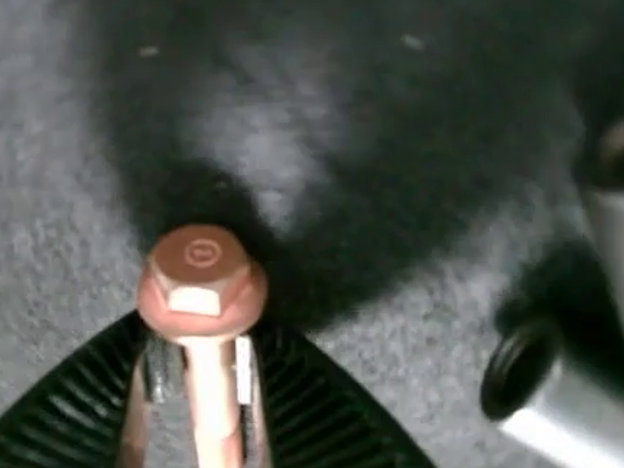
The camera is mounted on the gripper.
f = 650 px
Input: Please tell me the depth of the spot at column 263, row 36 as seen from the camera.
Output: I'd say 8.2 cm.
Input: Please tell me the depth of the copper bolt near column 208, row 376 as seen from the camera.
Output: I'd say 11.3 cm.
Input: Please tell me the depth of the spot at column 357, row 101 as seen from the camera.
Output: I'd say 8.4 cm.
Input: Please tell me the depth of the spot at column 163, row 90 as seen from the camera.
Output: I'd say 9.0 cm.
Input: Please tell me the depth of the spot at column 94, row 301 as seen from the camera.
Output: I'd say 12.3 cm.
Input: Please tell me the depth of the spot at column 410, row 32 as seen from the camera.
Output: I'd say 7.7 cm.
